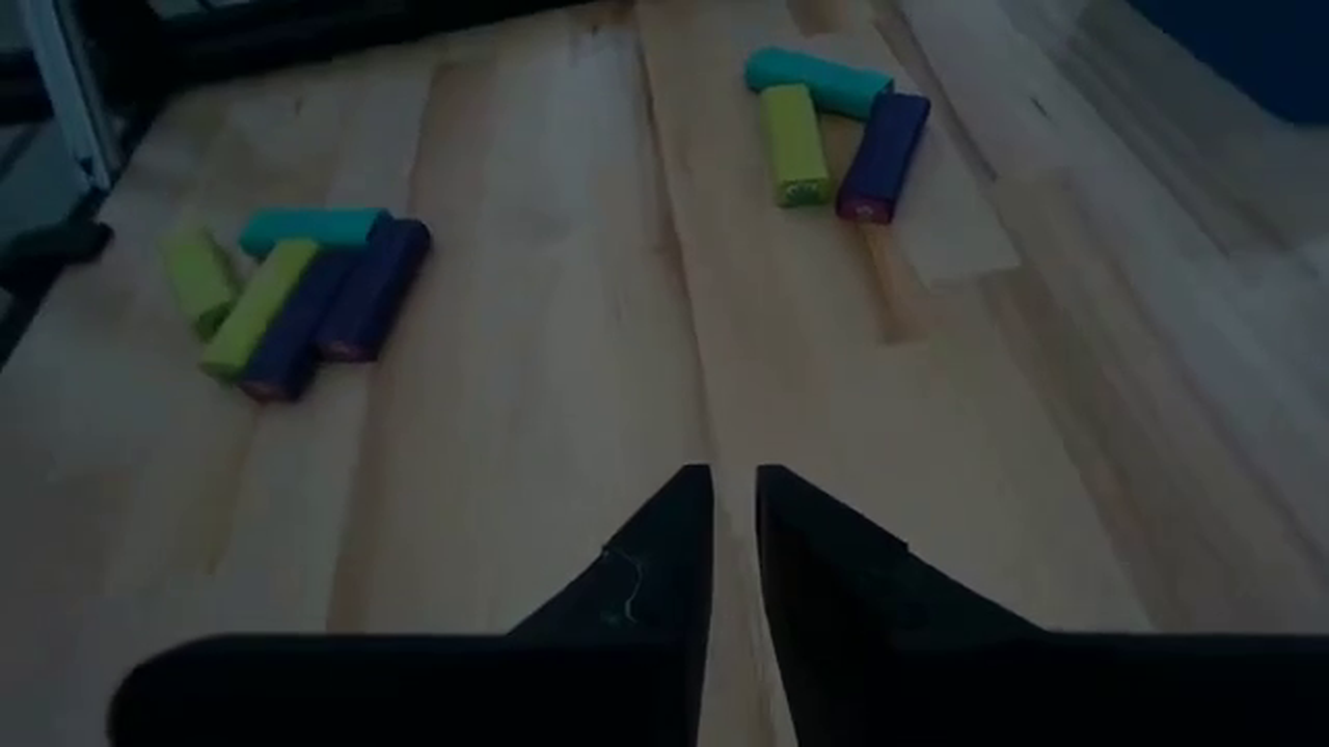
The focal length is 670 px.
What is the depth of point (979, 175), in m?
0.30
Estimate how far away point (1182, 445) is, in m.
0.21
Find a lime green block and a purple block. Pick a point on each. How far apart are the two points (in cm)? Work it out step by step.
Lime green block: pixel (800, 173), depth: about 29.6 cm
Purple block: pixel (893, 131), depth: about 30.4 cm
Gap in the image plane: about 4.9 cm
Depth gap = 30.4 - 29.6 = 0.8 cm
Distance = sqrt(gap in the image plane^2 + depth gap^2) = sqrt(4.9^2 + 0.8^2) = 5.0 cm
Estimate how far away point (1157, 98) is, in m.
0.31
